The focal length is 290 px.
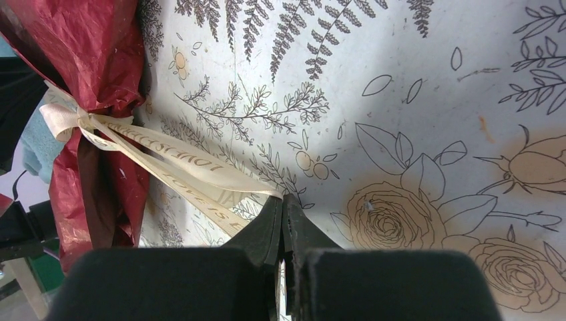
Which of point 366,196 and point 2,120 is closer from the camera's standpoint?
point 366,196

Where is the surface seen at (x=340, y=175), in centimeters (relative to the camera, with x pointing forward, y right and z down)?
(12.8, 2.4, 0.5)

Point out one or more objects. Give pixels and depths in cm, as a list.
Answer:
- knot (72,117): 22.3 cm

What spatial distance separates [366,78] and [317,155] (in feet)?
0.13

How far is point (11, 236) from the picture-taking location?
0.40m

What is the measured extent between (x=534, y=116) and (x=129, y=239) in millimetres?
293

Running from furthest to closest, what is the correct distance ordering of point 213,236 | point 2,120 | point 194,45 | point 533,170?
point 2,120 > point 213,236 > point 194,45 > point 533,170

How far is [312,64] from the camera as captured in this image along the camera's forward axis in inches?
4.69

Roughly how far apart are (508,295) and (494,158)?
0.05 m

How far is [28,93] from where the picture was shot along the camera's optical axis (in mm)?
277

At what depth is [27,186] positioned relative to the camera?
0.48 m

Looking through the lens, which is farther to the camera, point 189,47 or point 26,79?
point 26,79

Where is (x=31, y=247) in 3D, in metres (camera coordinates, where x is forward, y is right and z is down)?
(0.425, -0.378, 0.125)

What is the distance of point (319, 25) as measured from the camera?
0.367 ft

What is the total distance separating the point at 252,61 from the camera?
0.14 metres

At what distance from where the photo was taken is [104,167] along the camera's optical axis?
24.0 centimetres

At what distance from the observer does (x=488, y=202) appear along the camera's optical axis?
0.09 meters

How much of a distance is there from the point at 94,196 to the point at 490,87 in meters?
0.26
